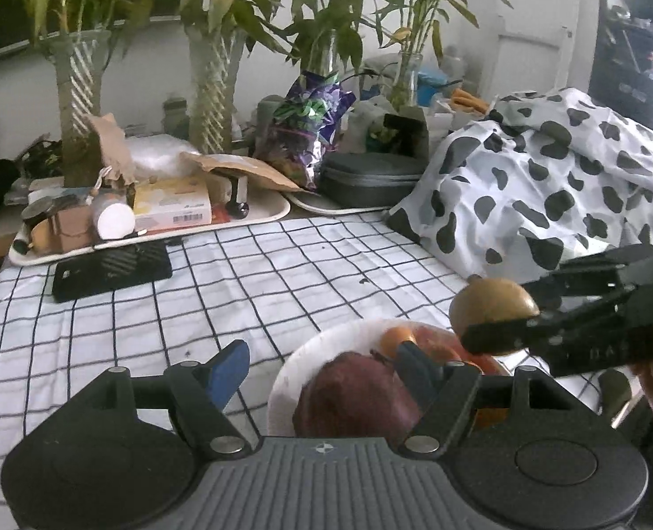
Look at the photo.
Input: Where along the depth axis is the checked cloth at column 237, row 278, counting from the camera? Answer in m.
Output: 0.35m
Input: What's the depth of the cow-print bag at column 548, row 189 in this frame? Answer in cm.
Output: 49cm
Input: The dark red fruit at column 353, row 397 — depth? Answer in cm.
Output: 16cm
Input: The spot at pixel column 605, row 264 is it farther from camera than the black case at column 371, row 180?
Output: no
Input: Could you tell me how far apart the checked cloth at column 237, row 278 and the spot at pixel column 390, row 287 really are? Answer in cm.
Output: 17cm
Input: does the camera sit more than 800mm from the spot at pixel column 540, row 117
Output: no
